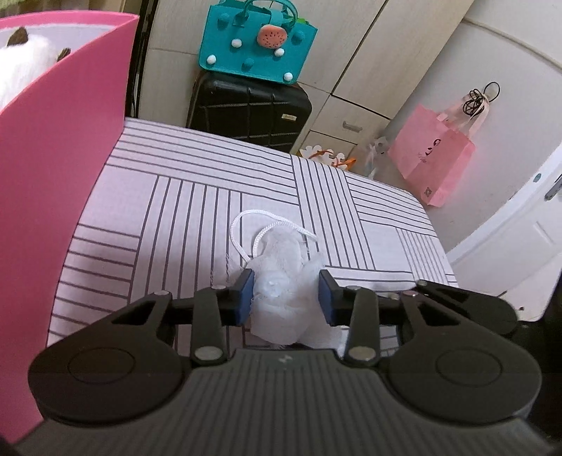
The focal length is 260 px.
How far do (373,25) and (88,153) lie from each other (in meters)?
0.96

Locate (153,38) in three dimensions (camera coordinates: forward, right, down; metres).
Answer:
(0.622, -0.420, -0.575)

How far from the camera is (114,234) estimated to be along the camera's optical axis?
5.75 inches

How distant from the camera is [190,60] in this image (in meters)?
0.73

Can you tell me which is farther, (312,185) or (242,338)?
(312,185)

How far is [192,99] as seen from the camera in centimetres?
71.1

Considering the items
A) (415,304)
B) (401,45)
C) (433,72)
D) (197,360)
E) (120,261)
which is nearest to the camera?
(197,360)

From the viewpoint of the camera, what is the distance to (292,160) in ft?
0.91

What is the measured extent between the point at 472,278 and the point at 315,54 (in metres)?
1.11

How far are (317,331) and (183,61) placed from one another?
0.90 metres

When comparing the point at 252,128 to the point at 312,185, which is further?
the point at 252,128

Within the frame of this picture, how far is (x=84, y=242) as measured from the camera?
0.13 metres

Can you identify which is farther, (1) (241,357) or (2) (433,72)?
(2) (433,72)

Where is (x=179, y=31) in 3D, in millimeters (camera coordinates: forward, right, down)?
(629, -330, -591)

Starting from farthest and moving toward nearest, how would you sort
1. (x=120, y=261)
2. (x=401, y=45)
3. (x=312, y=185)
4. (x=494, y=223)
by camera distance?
(x=401, y=45)
(x=494, y=223)
(x=312, y=185)
(x=120, y=261)

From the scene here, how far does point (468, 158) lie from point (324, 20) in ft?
2.13

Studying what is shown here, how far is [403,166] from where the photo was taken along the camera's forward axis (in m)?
0.89

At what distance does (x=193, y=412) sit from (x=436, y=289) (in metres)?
0.17

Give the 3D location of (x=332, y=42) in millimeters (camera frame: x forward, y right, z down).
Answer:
(756, 171, -609)

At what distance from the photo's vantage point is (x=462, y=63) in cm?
71.8

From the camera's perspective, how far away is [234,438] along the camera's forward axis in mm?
33

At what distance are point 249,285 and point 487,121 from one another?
2.983 ft

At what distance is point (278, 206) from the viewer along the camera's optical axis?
0.741 feet
